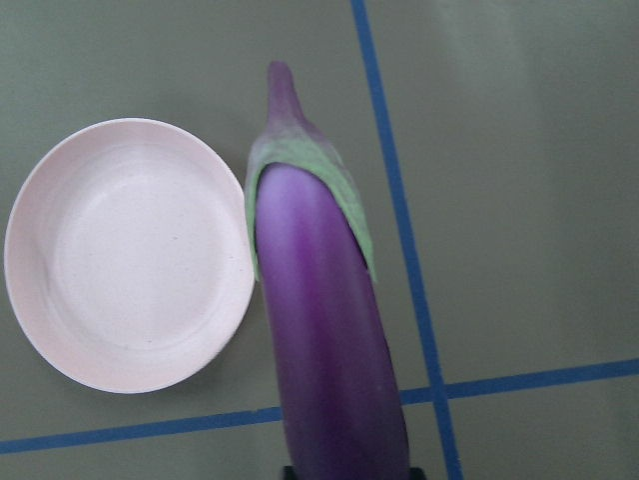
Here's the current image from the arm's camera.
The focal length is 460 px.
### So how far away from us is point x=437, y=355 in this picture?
The distance between the lens and point x=437, y=355 is 0.326 m.

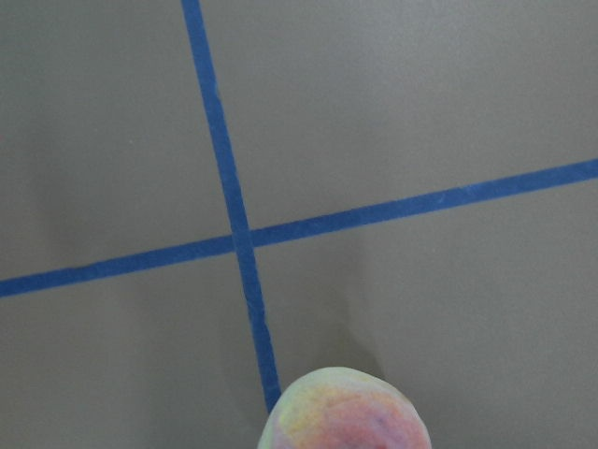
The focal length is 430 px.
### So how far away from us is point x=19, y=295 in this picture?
The distance between the lens and point x=19, y=295 is 0.253 m.

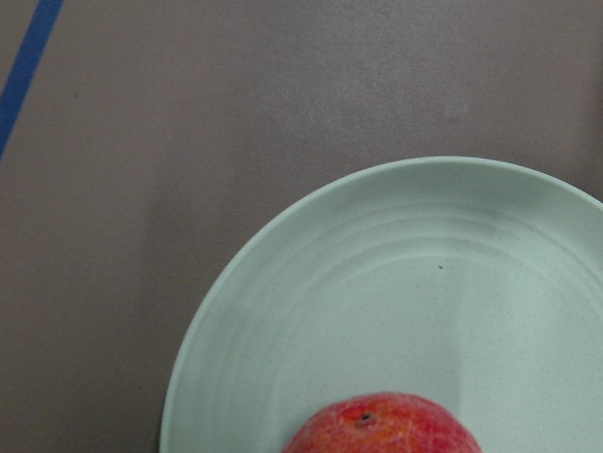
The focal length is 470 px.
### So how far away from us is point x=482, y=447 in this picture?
The distance between the lens and point x=482, y=447 is 0.209 m.

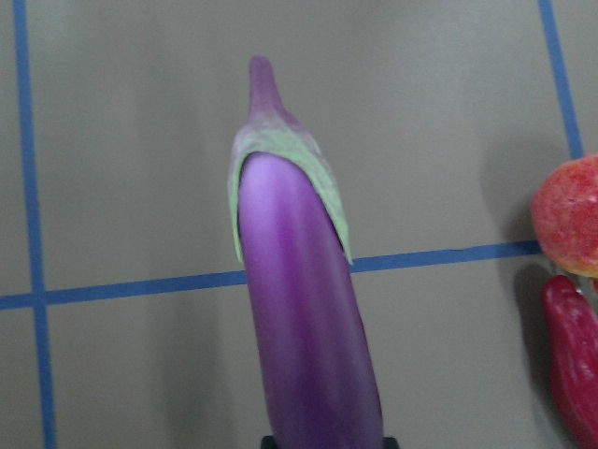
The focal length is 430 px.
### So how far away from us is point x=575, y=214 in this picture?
The distance between the lens and point x=575, y=214 is 0.255 m.

